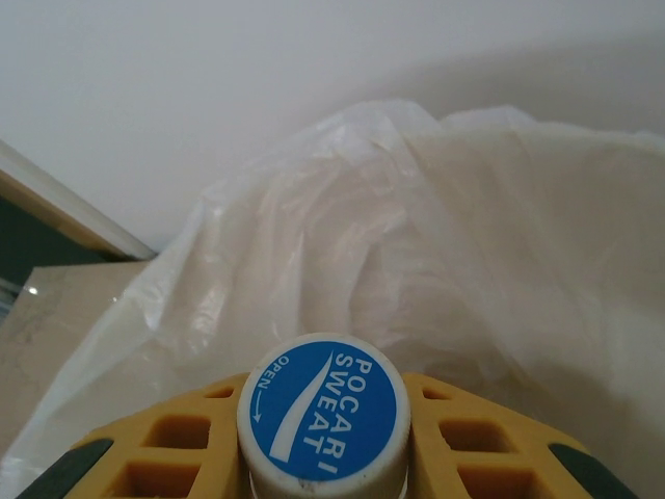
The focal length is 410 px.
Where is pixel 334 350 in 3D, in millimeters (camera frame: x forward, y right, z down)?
(81, 1, 21)

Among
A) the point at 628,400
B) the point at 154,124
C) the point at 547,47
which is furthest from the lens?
the point at 154,124

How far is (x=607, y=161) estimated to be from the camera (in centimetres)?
12.6

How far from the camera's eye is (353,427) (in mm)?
69

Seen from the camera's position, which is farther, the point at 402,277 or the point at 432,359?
the point at 432,359

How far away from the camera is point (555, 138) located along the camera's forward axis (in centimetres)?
13.0

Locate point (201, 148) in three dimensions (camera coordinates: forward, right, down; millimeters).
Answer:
(420, -133, -102)

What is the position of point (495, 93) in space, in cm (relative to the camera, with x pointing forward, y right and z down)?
(30.1, 12.2, -11.4)

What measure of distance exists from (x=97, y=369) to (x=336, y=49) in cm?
25.3

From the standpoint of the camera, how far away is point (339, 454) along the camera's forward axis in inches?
2.59

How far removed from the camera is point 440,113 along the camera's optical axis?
1.074 ft

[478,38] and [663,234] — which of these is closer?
[663,234]

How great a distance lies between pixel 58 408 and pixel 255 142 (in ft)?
0.985

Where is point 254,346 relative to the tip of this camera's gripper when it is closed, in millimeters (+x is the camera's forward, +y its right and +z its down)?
(103, -37, 14)

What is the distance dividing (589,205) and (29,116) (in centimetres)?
51.4

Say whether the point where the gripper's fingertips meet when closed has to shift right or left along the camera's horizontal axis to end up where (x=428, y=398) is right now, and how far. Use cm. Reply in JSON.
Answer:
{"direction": "right", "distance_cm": 1.9}

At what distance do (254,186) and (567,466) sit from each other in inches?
5.44

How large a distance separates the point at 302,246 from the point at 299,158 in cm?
4.5

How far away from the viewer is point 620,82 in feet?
0.907

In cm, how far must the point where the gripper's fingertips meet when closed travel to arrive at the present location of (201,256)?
9.7

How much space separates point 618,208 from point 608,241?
18 millimetres

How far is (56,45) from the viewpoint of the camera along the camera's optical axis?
0.337 meters

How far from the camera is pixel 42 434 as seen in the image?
140mm

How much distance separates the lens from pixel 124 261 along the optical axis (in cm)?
70.2

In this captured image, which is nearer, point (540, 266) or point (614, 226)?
point (614, 226)

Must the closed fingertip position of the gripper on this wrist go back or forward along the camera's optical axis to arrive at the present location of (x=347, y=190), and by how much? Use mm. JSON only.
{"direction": "forward", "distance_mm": 78}

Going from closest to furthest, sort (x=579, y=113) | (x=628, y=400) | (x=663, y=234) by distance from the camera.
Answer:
(x=663, y=234) → (x=628, y=400) → (x=579, y=113)
